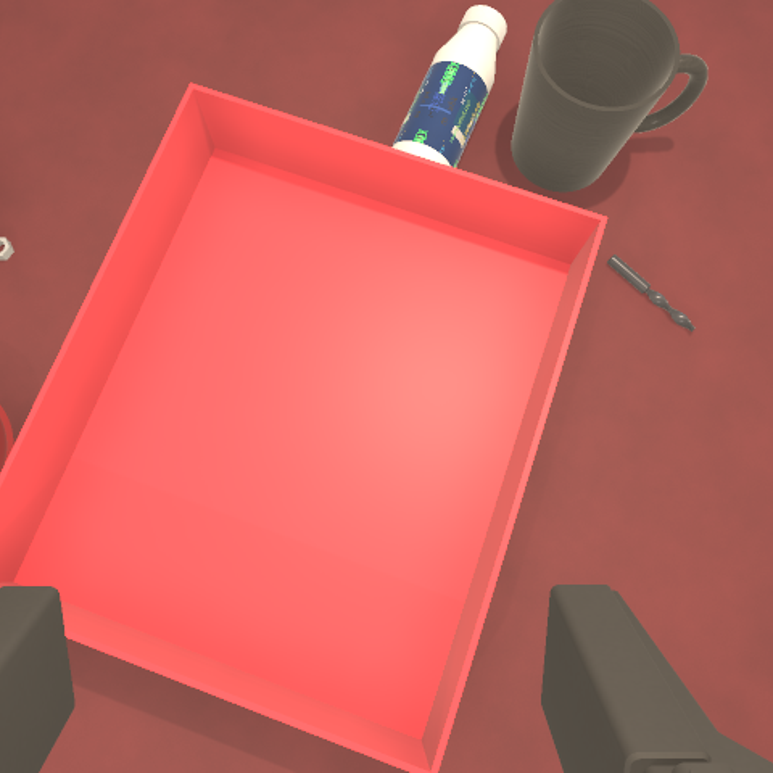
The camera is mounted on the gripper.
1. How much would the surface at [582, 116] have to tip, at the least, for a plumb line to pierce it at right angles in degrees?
86
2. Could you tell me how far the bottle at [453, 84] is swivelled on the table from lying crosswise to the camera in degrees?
67
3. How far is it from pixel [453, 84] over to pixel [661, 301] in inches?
7.4
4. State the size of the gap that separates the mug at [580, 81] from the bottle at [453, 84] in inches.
0.9
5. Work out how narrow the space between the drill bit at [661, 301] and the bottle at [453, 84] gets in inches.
4.4
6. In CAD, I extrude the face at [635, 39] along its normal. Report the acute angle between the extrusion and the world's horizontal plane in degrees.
4
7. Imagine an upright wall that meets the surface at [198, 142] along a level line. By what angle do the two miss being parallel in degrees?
0
